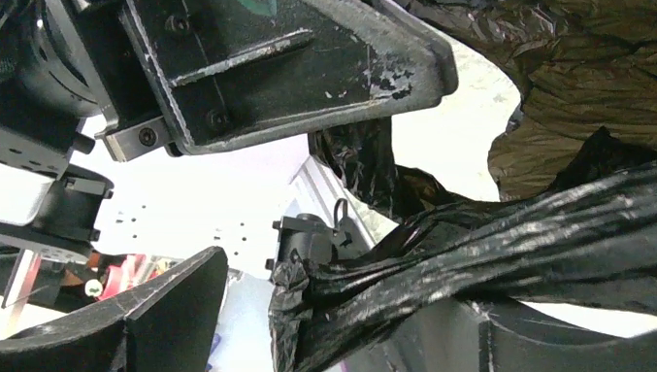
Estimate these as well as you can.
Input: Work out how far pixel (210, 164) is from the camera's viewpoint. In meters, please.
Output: 0.750
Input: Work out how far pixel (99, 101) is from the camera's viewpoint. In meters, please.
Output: 0.137
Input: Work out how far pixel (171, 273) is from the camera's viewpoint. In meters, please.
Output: 0.114
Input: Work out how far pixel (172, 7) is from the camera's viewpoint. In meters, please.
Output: 0.127
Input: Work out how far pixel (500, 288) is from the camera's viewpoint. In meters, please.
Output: 0.097
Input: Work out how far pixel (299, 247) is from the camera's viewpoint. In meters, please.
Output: 0.485
